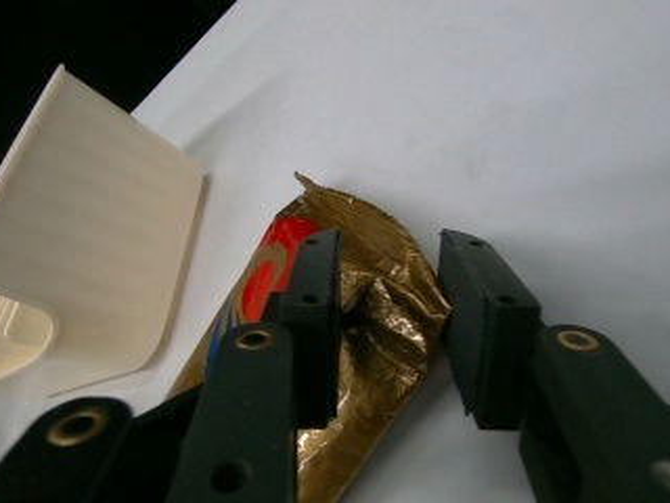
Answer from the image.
The distance from the camera to point (241, 139) is 11 in.
The distance from the camera to point (490, 233) is 5 in.
The distance from the camera to point (403, 124) is 6 in.
The distance from the camera to point (553, 212) is 4 in.
The distance from the camera to point (423, 384) is 4 in.
The distance from the camera to point (40, 70) is 51 in.
In camera coordinates, point (518, 36) has a depth of 5 in.
Point (490, 233) and point (241, 139) sit about 7 in from each other.
